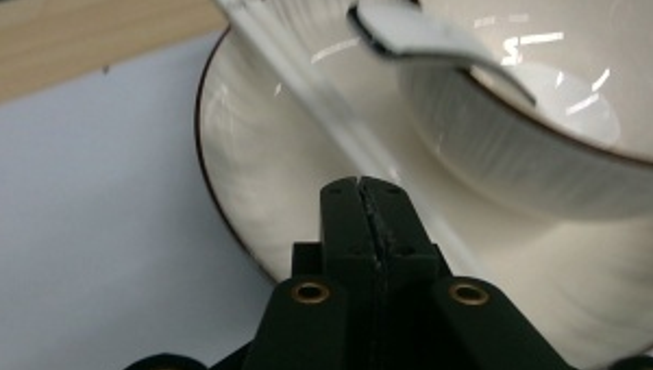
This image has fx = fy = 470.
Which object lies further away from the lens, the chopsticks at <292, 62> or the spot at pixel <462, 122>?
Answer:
The chopsticks at <292, 62> sits farther back.
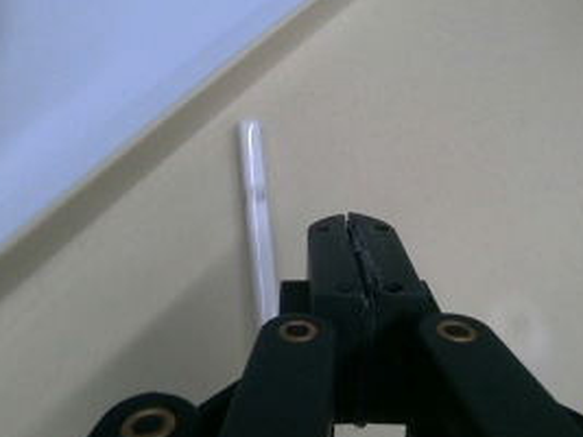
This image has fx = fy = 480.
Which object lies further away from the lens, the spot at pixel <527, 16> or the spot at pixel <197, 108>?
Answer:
The spot at pixel <527, 16> sits farther back.
